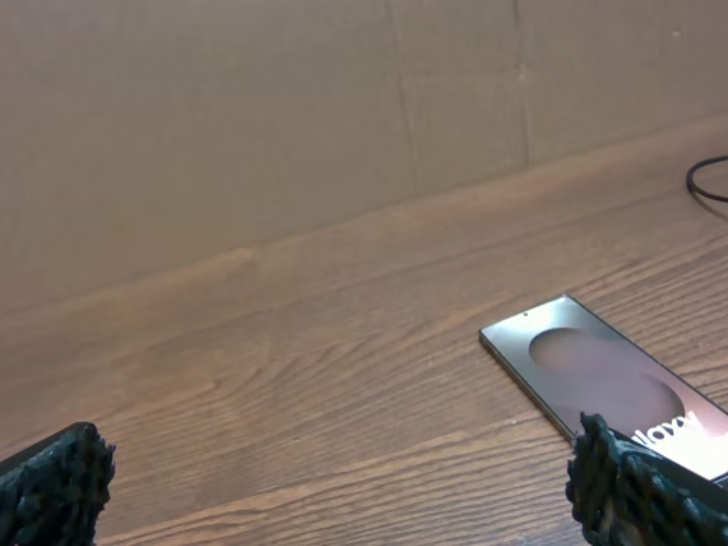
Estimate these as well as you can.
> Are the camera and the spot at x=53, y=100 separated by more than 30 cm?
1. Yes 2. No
1
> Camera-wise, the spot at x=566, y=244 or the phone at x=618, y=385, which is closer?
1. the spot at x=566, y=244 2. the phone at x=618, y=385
2
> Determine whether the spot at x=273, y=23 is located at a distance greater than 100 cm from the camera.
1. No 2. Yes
1
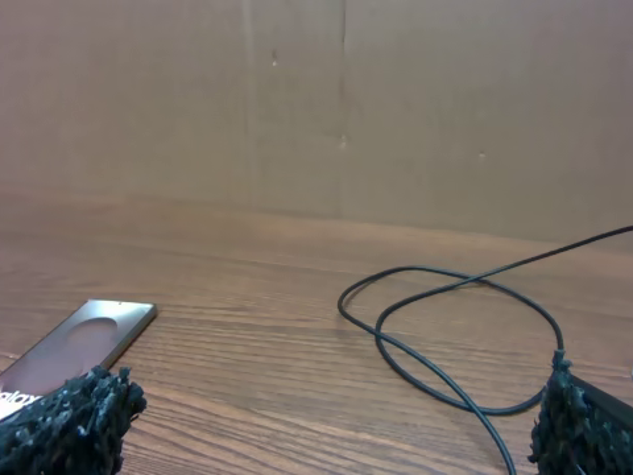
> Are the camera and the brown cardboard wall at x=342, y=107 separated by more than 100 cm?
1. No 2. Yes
1
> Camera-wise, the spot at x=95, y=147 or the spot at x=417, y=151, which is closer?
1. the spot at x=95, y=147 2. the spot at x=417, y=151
2
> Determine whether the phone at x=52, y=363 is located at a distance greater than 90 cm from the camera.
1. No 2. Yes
1
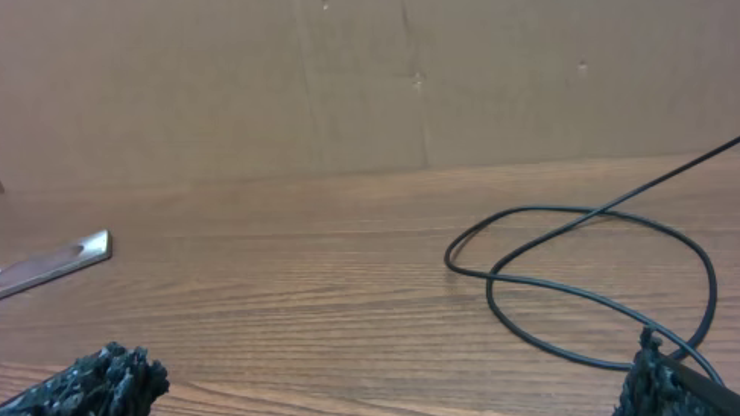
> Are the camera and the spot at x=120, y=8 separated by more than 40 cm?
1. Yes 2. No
1
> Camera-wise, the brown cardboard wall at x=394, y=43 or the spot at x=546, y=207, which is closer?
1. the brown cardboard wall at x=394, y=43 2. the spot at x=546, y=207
2
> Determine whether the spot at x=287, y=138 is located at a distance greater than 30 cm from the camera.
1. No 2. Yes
2
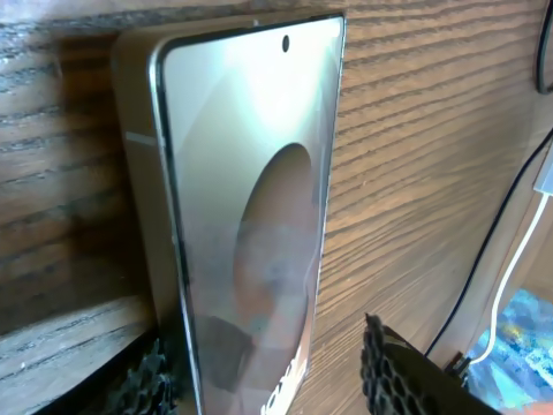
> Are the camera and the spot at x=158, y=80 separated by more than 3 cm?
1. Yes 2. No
1
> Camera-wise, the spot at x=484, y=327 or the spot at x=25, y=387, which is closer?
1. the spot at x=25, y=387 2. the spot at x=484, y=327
1
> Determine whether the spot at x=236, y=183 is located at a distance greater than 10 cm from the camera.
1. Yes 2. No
2
